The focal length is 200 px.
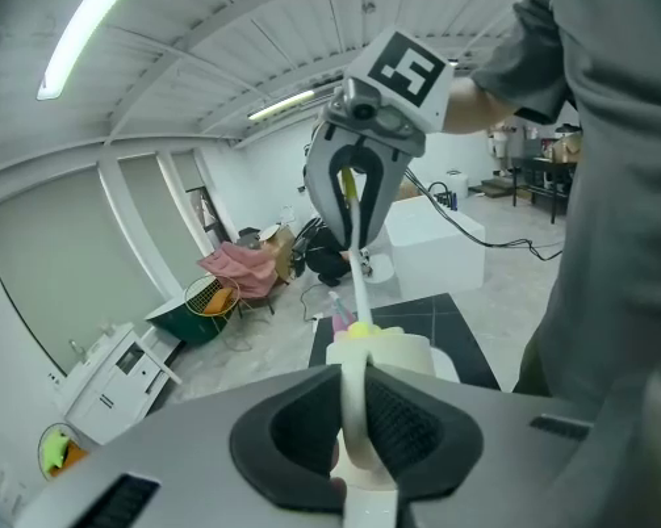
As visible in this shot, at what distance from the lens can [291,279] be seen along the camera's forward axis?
2932mm

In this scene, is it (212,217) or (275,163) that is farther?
(275,163)

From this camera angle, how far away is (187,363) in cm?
189.5

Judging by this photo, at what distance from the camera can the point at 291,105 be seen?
11.257 ft

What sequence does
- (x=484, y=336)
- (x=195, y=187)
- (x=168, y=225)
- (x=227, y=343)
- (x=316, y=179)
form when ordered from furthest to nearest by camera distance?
(x=195, y=187)
(x=168, y=225)
(x=227, y=343)
(x=484, y=336)
(x=316, y=179)

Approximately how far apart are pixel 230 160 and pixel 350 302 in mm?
4079

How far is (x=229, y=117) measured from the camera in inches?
106.81

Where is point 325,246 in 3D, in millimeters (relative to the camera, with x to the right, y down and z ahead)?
(-55, -184, 2024)

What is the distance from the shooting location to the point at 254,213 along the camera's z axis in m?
4.472

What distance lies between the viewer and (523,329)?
1.010m

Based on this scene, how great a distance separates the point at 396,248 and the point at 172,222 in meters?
3.145

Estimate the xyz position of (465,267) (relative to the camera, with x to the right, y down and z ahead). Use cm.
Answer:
(114.7, 2.2, 145.5)

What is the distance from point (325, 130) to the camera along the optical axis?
0.499 ft

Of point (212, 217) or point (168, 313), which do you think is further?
point (212, 217)

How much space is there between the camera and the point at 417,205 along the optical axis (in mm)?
2239

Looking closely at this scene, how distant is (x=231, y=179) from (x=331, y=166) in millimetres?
4627

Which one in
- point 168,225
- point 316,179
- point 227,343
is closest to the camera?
point 316,179

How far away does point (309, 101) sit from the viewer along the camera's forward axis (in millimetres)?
3262

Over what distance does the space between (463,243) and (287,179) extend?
4.275 metres

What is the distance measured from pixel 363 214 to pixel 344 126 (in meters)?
0.079

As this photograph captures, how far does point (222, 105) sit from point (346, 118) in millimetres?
3897

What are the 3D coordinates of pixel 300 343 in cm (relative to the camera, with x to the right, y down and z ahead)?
(-28.5, 72.8, 172.9)

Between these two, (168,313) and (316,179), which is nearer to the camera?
(316,179)
